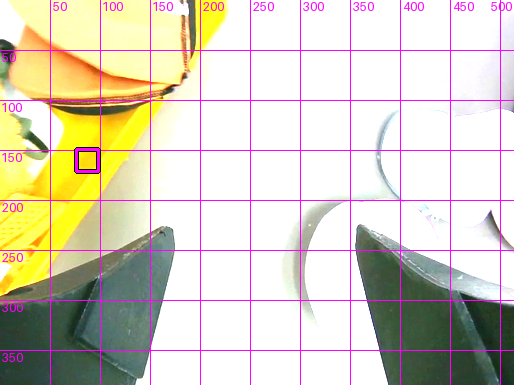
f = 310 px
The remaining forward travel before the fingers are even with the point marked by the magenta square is 13 cm.
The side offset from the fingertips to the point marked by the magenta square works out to 16 cm to the left.
